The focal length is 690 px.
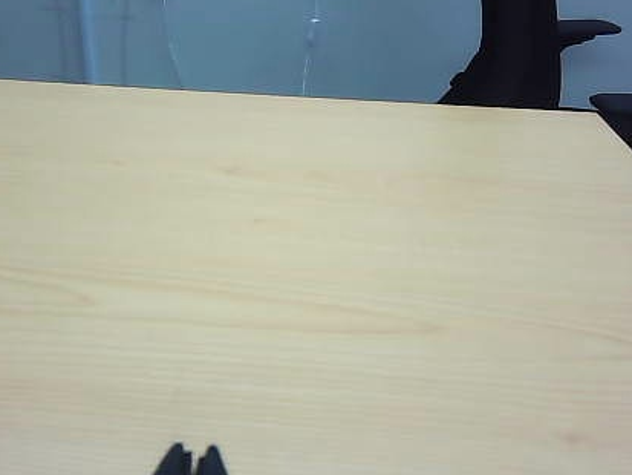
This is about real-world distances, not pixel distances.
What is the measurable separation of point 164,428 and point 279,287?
0.125m

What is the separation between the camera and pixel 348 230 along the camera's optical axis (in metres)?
0.477

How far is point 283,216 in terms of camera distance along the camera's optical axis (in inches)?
19.24

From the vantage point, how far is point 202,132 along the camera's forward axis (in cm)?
61.4

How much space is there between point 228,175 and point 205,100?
0.584 feet

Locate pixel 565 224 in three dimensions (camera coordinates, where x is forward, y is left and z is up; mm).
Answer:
(504, -174, 10)

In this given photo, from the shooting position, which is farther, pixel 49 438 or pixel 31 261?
pixel 31 261

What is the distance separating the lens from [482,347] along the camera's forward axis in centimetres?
37.8

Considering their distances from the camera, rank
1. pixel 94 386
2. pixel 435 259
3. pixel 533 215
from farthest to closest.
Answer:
pixel 533 215, pixel 435 259, pixel 94 386

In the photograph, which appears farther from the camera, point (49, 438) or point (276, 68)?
point (276, 68)

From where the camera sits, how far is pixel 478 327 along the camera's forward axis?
0.394 meters

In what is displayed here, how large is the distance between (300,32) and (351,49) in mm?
141

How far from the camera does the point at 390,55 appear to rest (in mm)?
1840

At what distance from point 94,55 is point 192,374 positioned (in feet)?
5.689

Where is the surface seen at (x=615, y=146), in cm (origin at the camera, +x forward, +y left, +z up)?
(64.1, -26.6, 8.2)

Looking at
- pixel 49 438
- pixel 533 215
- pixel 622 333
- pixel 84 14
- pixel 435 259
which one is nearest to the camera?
pixel 49 438

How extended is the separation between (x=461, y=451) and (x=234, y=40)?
1.678 metres

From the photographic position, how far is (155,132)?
608 mm

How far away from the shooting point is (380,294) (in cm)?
41.4

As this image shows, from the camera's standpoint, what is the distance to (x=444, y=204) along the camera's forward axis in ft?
1.711

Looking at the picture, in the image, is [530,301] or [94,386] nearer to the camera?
[94,386]

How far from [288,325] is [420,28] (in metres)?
1.560

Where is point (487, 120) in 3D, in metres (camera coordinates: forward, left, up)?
(0.684, -0.165, 0.114)
